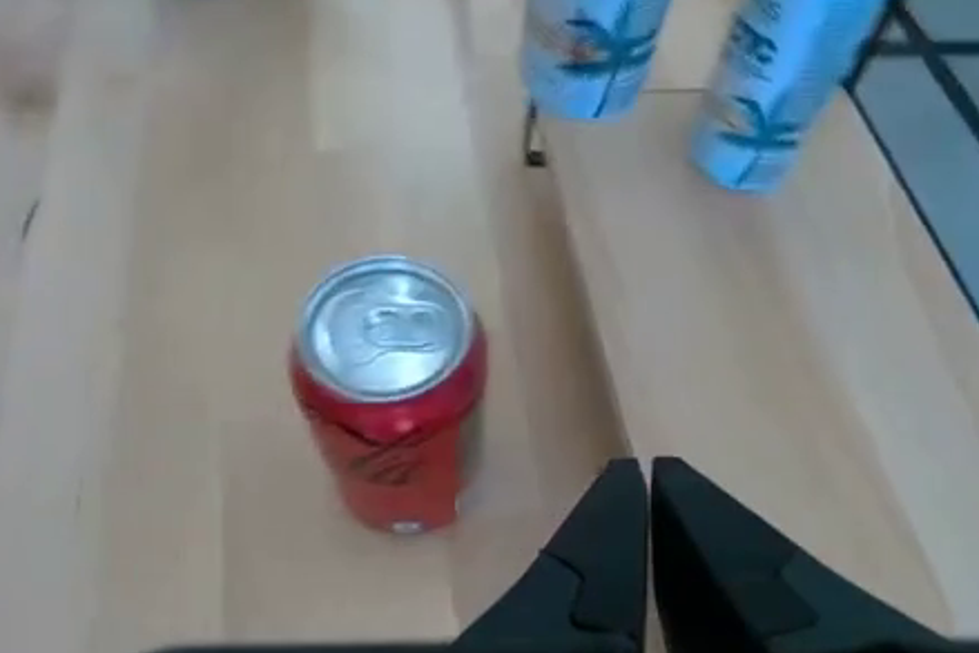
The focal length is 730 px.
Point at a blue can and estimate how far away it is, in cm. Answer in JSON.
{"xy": [806, 16], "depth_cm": 29.6}
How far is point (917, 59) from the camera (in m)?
2.075
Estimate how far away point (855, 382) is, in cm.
34.1
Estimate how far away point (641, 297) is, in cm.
34.8
